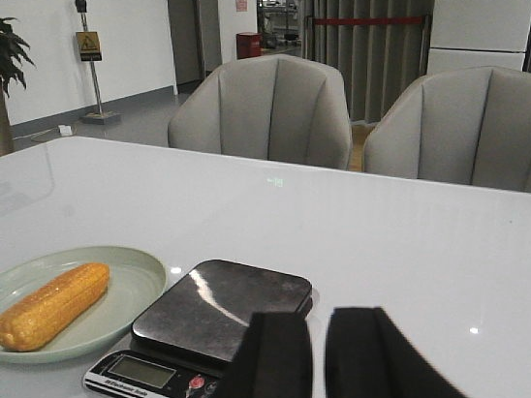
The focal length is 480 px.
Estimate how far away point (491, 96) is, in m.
1.090
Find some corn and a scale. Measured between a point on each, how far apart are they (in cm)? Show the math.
Corn: pixel (37, 318), depth ≈ 44.8 cm
Scale: pixel (162, 371), depth ≈ 40.8 cm
Difference in the image plane ≈ 13.3 cm
Depth difference = 44.8 - 40.8 = 4.0 cm
Total distance = sqrt(difference in the image plane^2 + depth difference^2) = sqrt(13.3^2 + 4.0^2) = 13.9 cm
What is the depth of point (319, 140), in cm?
116.3
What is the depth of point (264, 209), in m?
0.771
